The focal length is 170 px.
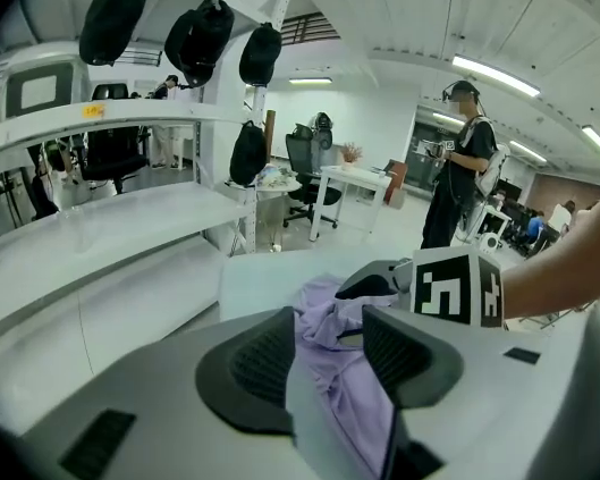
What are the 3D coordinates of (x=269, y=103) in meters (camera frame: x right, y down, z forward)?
(-1.014, -3.918, 4.114)

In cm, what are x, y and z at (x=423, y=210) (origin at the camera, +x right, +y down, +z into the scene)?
(306.9, -70.6, 353.9)

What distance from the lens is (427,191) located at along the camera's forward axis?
4330mm

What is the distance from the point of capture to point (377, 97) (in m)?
2.895

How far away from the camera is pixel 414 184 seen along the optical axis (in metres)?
4.452

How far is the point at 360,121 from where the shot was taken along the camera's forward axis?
10.941 ft

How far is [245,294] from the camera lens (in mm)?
335

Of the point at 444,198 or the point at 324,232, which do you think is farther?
the point at 324,232

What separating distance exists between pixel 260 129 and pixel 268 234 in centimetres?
125.9

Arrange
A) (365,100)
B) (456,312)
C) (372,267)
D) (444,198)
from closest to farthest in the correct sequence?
(456,312) < (372,267) < (444,198) < (365,100)

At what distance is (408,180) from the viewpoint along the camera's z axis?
14.718 feet

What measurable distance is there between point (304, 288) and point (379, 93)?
460.2 cm

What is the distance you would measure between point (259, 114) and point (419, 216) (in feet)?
12.089

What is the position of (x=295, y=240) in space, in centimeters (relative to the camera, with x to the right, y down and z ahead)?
(-4.8, 0.1, 176.9)

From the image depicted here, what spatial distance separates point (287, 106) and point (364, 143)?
95.31 inches

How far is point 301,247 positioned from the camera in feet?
5.454

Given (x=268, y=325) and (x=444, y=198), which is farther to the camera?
(x=444, y=198)

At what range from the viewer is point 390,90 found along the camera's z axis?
2.681 m

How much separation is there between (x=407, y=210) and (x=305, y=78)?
406.1 centimetres

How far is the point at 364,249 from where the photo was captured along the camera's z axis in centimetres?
53.2

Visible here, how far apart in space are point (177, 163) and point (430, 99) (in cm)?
577.6

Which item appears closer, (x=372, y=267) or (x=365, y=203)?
(x=372, y=267)

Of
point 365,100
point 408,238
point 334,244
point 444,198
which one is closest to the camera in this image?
point 444,198
